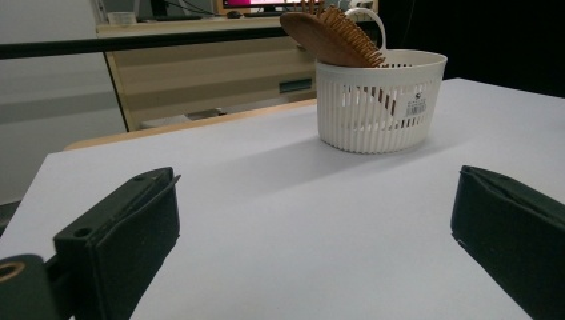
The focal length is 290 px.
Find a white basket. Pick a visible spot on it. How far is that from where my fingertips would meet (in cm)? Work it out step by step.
Where the fingertips would meet: at (307, 179), depth: about 11.4 cm
White basket: at (375, 100), depth: about 31.0 cm
Ahead = object depth - fingertip depth = 31.0 - 11.4 = 19.6 cm
Right of the fingertips: about 8.9 cm
Down from the fingertips: about -7.1 cm
Straight-line distance = sqrt(ahead^2 + right^2 + down^2) = sqrt(19.6^2 + 8.9^2 + (-7.1)^2) = 22.7 cm
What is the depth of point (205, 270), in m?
0.20
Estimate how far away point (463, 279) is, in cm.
18.6
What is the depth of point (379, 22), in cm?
38.3
